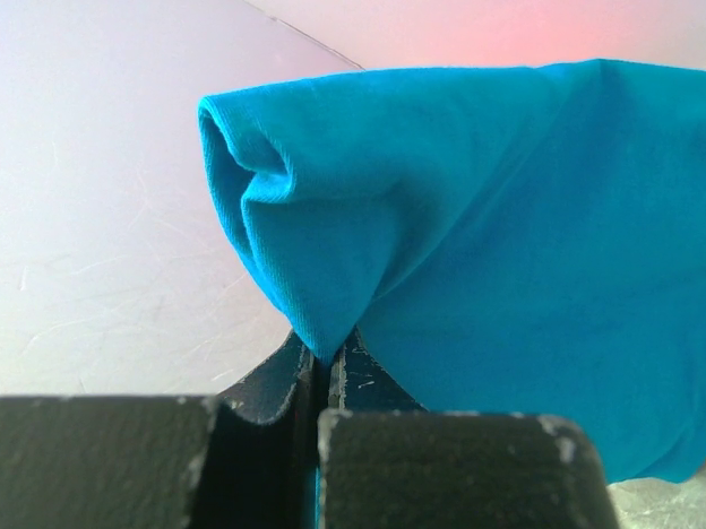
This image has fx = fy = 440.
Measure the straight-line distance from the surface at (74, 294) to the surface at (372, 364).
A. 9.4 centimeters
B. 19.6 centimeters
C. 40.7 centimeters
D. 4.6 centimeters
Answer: C
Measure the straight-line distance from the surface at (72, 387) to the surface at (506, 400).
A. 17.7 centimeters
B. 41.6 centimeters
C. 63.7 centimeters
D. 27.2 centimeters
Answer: B
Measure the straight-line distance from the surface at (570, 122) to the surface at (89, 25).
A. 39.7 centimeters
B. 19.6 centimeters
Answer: A
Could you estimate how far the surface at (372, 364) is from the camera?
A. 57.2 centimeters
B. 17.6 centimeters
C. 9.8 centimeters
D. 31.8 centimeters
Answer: C
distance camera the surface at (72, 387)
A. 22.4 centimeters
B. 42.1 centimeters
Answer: B
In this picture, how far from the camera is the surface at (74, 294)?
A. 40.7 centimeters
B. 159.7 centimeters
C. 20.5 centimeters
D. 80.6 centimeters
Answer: A
